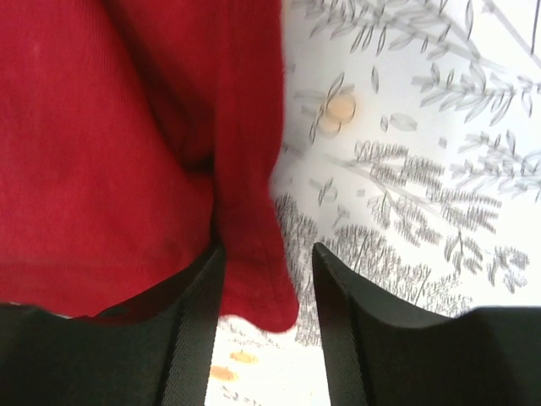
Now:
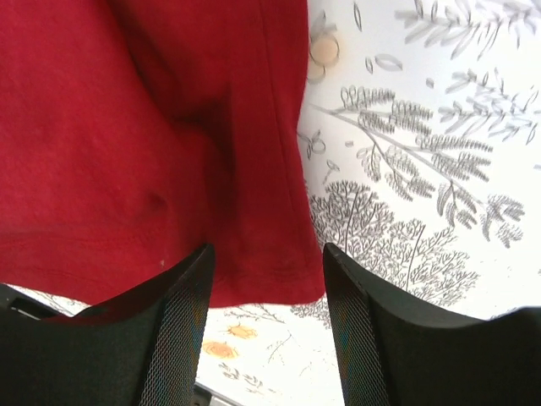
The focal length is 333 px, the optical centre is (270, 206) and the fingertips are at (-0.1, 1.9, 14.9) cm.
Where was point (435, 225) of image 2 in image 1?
[441, 270]
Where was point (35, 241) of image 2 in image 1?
[42, 268]
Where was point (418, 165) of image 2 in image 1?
[428, 215]
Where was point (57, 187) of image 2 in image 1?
[69, 224]
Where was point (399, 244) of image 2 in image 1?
[405, 285]
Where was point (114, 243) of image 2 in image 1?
[122, 275]
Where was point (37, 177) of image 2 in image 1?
[50, 214]
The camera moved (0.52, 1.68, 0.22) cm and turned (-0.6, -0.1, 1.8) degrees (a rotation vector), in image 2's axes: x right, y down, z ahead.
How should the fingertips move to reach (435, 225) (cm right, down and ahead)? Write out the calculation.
Match in image 1: (441, 270)
Lens distortion: small
With the camera's turn undone = (441, 270) rotated by (0.6, 0.1, -1.8) degrees = (443, 261)
Shift in y = 261 - 225 = 36 px
Pixels from centre = 261 - 206 = 55 px
Depth = (focal length * move down - pixels from centre * move ahead) / shift = (333 * 1.68 - 55 * 0.22) / 36 = (559.44 - 12.1) / 36 = 547.34 / 36 = 15.2 cm
Right of the camera = (x - centre x) * depth / focal length = (435 - 270) * 15.2 / 333 = 7.5 cm
Down from the camera = (y - centre y) * depth / focal length = (225 - 206) * 15.2 / 333 = 0.9 cm
From the fingertips = (right, down, depth) - fingertips = (7.5, 0.9, 15.2) - (-0.1, 1.9, 14.9) = (7.6, -1.0, 0.3) cm
Would closing now pinch that exact spot? no
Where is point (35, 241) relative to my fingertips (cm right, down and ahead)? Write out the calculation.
Match in image 1: (42, 268)
Lens distortion: small
With the camera's turn undone = (42, 268) rotated by (0.6, 0.1, -1.8) degrees = (45, 271)
Shift in y = 271 - 241 = 30 px
Pixels from centre = 271 - 206 = 65 px
Depth = (focal length * move down - pixels from centre * move ahead) / shift = (333 * 1.68 - 65 * 0.22) / 30 = (559.44 - 14.3) / 30 = 545.14 / 30 = 18.2 cm
Right of the camera ~ -13.0 cm
Down from the camera ~ 1.9 cm
From the fingertips = (right, down, depth) - fingertips = (-13.0, 1.9, 18.2) - (-0.1, 1.9, 14.9) = (-12.9, 0.0, 3.3) cm
Would closing now pinch that exact spot? no
